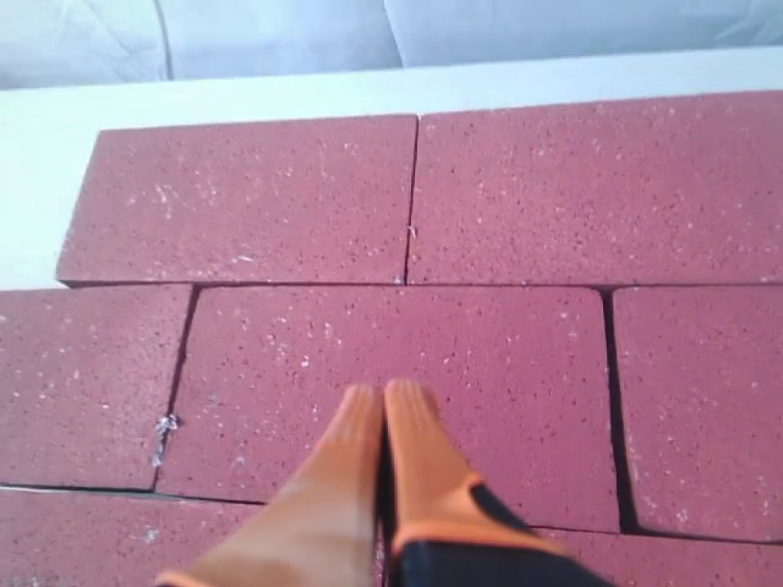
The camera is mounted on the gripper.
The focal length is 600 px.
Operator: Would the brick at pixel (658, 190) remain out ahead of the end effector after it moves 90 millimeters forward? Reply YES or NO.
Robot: YES
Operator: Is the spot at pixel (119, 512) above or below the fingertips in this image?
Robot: below
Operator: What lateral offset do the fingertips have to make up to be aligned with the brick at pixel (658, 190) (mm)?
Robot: right 150
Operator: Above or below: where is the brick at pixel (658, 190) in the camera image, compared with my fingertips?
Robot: above
